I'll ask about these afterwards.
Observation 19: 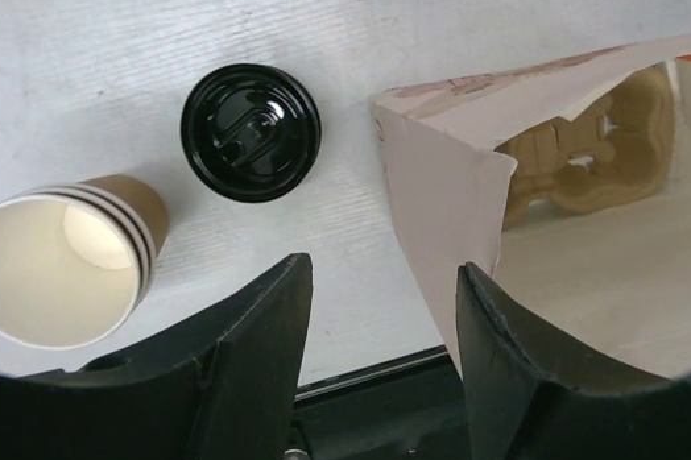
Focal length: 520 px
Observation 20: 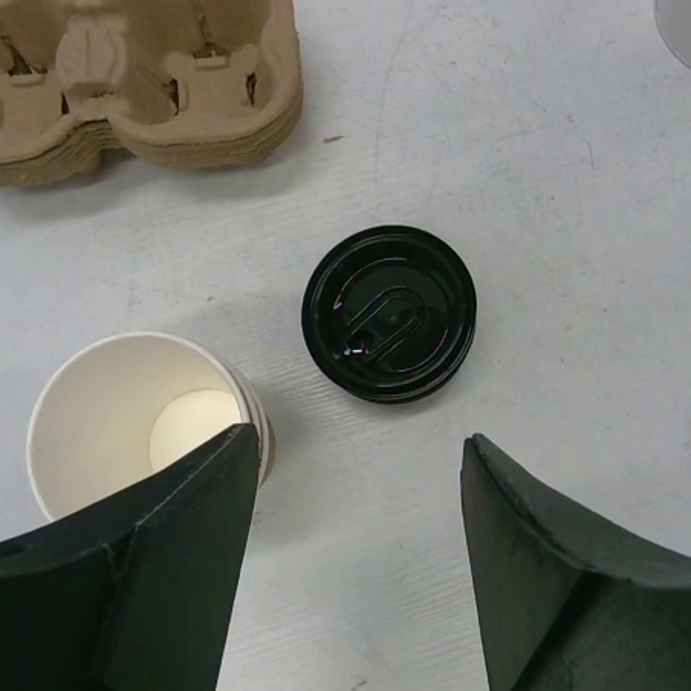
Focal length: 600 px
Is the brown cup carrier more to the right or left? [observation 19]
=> right
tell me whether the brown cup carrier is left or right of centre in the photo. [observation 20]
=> left
